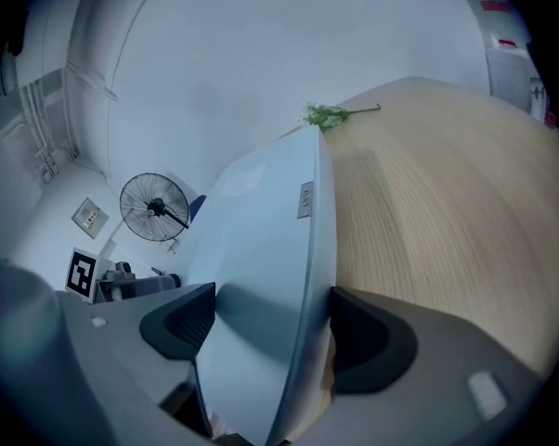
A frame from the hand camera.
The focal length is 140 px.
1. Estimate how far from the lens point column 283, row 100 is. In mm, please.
573 millimeters
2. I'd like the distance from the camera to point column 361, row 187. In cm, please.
19.7 centimeters
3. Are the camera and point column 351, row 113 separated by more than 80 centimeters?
no
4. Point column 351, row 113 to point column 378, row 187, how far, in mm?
367 millimeters
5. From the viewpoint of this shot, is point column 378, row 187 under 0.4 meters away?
yes
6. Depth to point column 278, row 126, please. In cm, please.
68.7 centimeters
